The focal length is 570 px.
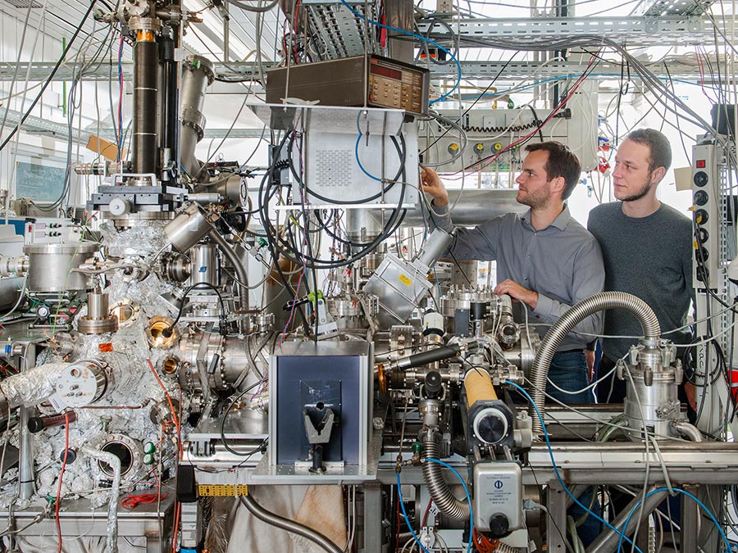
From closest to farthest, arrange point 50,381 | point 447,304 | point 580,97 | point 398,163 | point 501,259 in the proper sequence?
point 50,381
point 398,163
point 447,304
point 501,259
point 580,97

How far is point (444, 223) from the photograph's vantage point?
243 cm

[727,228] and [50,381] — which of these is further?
[727,228]

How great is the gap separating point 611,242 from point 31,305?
9.45 feet

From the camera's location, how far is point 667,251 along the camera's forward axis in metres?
2.27

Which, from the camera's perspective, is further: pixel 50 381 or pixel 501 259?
pixel 501 259

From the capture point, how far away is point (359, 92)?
151 centimetres

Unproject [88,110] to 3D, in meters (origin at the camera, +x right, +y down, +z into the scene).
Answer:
(-2.72, -1.61, 5.55)

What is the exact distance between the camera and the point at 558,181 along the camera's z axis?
241cm

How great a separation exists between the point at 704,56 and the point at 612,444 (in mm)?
1617

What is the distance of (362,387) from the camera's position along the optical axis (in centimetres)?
139

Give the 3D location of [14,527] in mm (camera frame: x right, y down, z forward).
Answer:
(-961, 680, 1556)

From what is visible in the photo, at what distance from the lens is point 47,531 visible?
5.13 feet

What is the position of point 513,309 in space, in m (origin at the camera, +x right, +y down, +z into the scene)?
(0.56, 0.13, 2.24)

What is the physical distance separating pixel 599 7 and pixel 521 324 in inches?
76.4

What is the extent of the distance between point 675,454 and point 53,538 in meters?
1.70

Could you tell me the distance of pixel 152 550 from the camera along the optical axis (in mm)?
1552

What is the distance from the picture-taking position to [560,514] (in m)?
1.52

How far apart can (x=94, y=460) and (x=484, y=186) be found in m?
3.47

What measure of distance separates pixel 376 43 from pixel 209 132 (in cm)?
274

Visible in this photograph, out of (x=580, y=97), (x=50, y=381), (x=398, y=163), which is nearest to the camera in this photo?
(x=50, y=381)

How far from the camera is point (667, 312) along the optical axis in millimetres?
2291

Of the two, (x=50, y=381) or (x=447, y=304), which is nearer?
(x=50, y=381)
